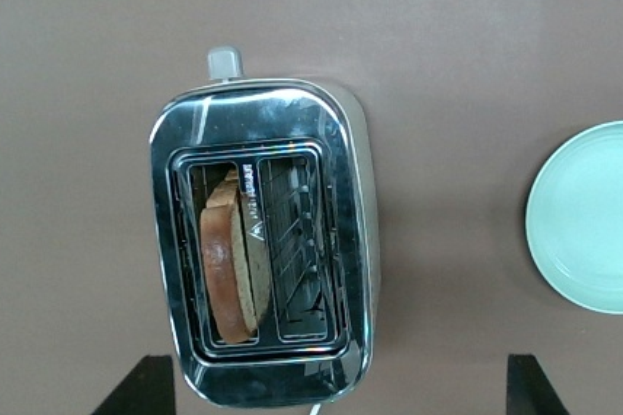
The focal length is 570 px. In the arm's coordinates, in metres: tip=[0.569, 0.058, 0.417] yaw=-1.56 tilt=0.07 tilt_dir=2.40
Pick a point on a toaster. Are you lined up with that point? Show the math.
Toaster: pixel (262, 175)
Where the gripper would land: (389, 154)
Error right in the image ≈ -0.087 m
Error up in the image ≈ 0.012 m (measured parallel to the ground, though from here the point appears below the landing spot)
Image right, in the arm's axes = (cos(yaw), sin(yaw)) = (cos(-1.56), sin(-1.56)) = (0.011, -1.000)
Image up, in the arm's axes = (-sin(yaw), cos(yaw)) = (1.000, 0.011)
Move = error right × image right + error up × image up = -0.087 × (0.011, -1.000) + 0.012 × (1.000, 0.011) = (0.011, 0.087) m
New position = tip + move = (0.569, 0.058) + (0.011, 0.087) = (0.580, 0.145) m
Length of the move = √(0.011² + 0.087²) = 0.088 m
Lined up (within 0.02 m)? 0.088 ≥ 0.02, so no
